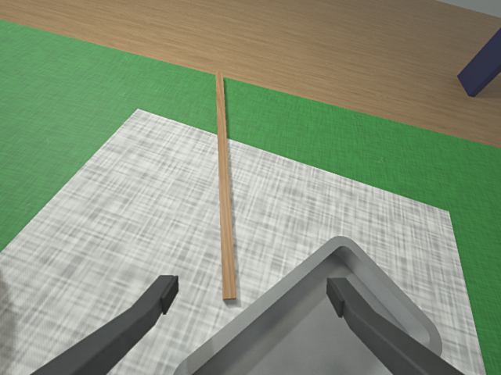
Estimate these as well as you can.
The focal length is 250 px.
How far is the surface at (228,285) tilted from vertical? 90°.
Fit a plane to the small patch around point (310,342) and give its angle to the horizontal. 0°.
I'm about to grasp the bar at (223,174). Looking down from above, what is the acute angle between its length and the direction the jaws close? 83°.
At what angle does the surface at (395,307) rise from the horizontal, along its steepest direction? 90°.
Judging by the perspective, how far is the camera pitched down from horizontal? 54°.
